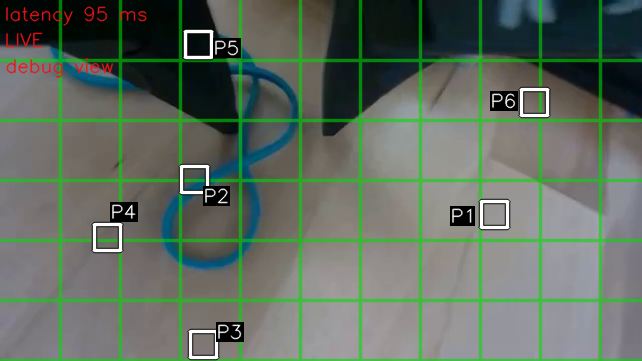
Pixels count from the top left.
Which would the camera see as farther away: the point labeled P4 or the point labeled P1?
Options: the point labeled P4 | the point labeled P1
the point labeled P1
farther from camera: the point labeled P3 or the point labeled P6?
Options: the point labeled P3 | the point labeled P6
the point labeled P6
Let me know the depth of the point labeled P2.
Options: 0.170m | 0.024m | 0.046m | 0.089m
0.089m
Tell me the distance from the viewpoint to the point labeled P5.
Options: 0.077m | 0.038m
0.077m
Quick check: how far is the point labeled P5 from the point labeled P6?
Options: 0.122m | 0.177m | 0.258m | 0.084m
0.122m
